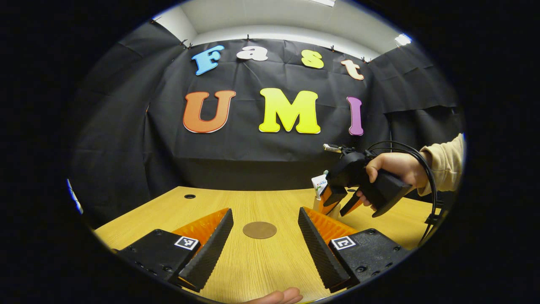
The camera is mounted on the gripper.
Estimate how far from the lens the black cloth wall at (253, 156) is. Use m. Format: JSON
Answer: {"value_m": 0.641}
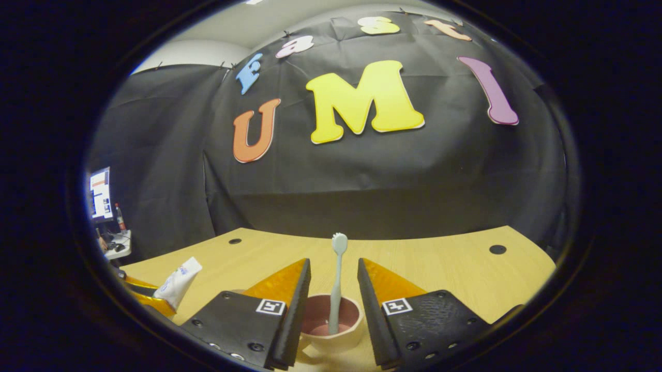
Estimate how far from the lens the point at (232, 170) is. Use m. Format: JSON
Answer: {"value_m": 0.676}
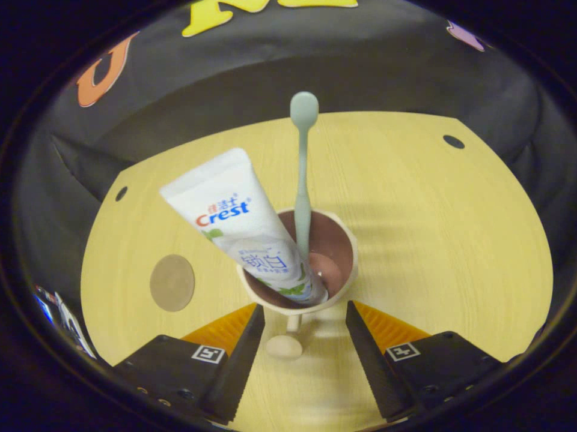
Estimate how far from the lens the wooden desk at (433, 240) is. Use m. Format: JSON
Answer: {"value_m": 0.182}
